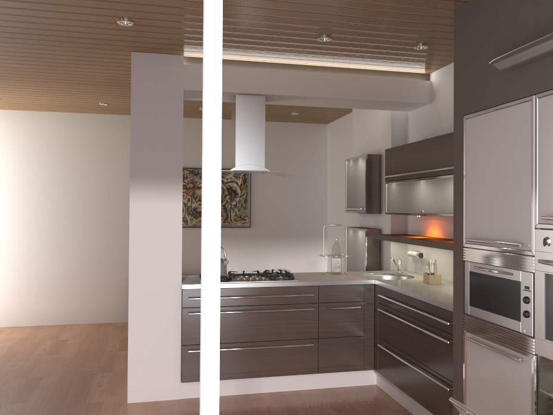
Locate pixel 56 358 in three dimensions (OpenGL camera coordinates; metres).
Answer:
(-2.17, -1.49, -5.21)

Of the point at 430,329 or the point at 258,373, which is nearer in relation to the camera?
the point at 430,329

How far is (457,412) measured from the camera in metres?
3.11

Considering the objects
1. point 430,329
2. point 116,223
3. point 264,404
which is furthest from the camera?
point 116,223

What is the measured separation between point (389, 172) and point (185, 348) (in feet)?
7.56

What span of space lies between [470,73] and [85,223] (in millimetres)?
5287

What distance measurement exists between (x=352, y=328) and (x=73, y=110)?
445cm

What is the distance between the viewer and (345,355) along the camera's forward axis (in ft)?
14.3

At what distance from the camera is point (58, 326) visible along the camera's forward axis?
6.63 m

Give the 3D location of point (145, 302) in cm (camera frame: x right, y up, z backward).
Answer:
(-101, -74, -408)

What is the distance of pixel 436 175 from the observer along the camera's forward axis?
391cm

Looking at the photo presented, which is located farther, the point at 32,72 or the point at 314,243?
the point at 314,243

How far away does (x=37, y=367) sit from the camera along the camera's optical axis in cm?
492

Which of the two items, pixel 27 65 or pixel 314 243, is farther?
pixel 314 243

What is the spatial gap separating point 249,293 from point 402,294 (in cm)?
118

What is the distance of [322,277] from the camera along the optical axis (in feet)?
15.0

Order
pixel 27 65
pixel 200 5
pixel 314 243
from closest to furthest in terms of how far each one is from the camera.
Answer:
pixel 200 5
pixel 27 65
pixel 314 243

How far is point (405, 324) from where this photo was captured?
3.85 m

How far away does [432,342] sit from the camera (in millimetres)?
3471

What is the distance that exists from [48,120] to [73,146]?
1.44ft

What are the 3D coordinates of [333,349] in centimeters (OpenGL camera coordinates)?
(47, -117, -433)

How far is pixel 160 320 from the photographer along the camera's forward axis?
13.5ft

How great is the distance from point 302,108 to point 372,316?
2.87m
